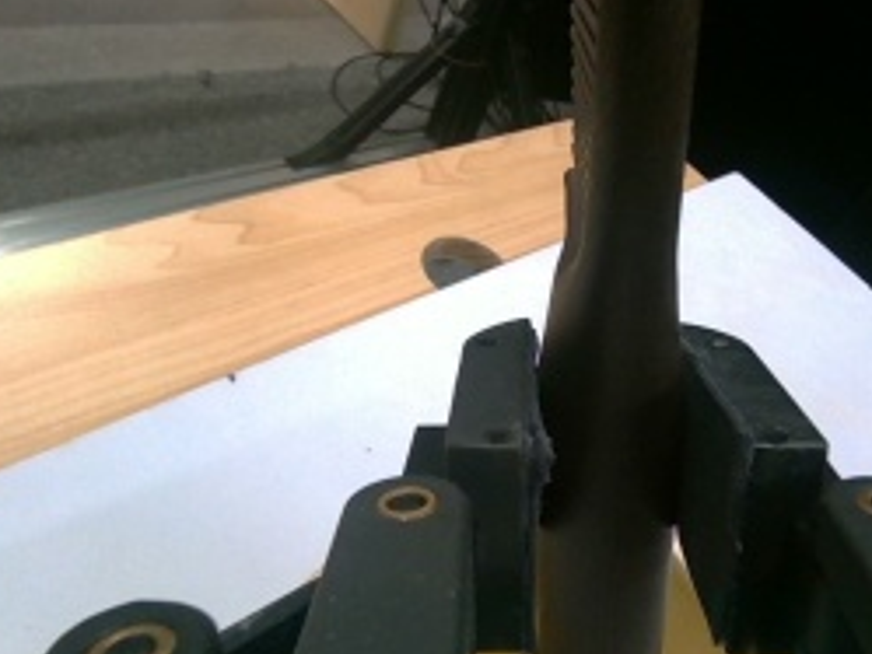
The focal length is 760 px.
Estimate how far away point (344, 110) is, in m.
1.56
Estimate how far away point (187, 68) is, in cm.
145.2
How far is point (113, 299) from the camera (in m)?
0.30
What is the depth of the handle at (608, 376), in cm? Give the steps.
Real size ~ 1.6 cm
Endpoints: (540, 372), (676, 380)
Apparent size = sqrt((676 - 540)**2 + (380 - 372)**2) = 136 px
Depth = focal length * real size / apparent size = 760 * 1.6 / 136 = 8.9 cm
